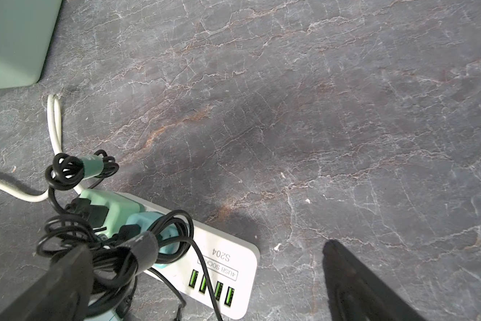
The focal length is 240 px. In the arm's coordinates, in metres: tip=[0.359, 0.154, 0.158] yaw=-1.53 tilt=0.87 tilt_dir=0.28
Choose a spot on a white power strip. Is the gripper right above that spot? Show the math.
White power strip: at (230, 256)
Spot straight below the gripper: (244, 248)
Error right in the image ~ -0.011 m
Error up in the image ~ -0.006 m
Image right, in the arm's axes = (cos(yaw), sin(yaw)) = (cos(-1.53), sin(-1.53)) = (0.041, -0.999)
Image up, in the arm's axes = (-sin(yaw), cos(yaw)) = (0.999, 0.041)
Move = error right * image right + error up * image up = -0.011 * (0.041, -0.999) + (-0.006) * (0.999, 0.041) = (-0.006, 0.011) m
New position = tip + move = (0.359, 0.154) + (-0.006, 0.011) = (0.353, 0.165) m
Distance to move = sqrt((-0.006)**2 + 0.011**2) = 0.013 m
Lined up (within 0.02 m)? 0.013 < 0.02, so yes
